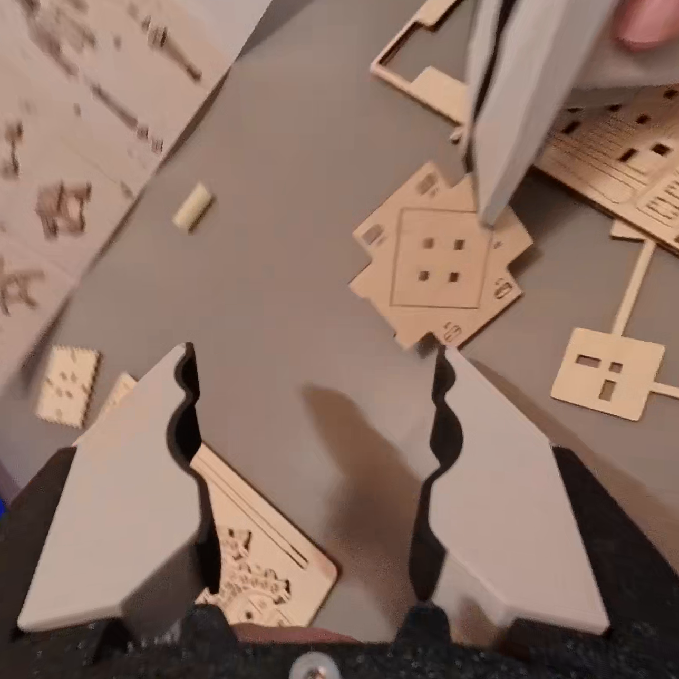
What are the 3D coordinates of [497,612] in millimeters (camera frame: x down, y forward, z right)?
(40, 59, 23)

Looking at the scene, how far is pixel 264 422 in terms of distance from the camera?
0.633 feet

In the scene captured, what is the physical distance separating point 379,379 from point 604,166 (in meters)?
0.108

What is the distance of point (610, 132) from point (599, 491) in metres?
0.138

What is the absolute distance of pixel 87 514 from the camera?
0.069 m

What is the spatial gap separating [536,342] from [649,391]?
36 millimetres

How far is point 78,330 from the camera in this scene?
27.1cm

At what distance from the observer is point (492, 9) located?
15.4cm

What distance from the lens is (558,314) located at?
156 millimetres

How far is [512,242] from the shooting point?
6.14 inches

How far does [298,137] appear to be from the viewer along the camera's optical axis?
0.236 m

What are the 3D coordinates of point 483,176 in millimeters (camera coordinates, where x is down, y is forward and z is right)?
(-50, 144, 45)

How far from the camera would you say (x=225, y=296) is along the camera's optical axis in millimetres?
226

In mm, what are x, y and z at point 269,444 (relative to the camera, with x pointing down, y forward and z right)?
(50, 189, -33)

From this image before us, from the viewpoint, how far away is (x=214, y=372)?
0.703 feet
